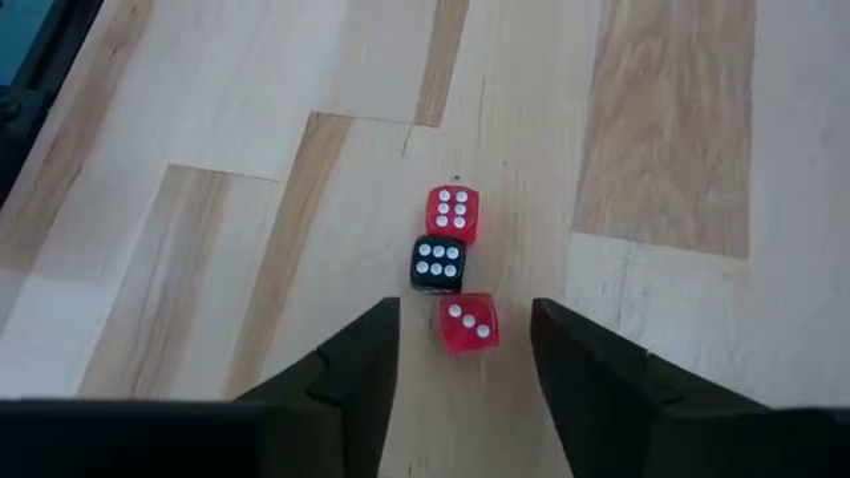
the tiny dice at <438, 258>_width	1.4 cm
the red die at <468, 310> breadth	1.4 cm
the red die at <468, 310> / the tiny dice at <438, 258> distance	1.5 cm
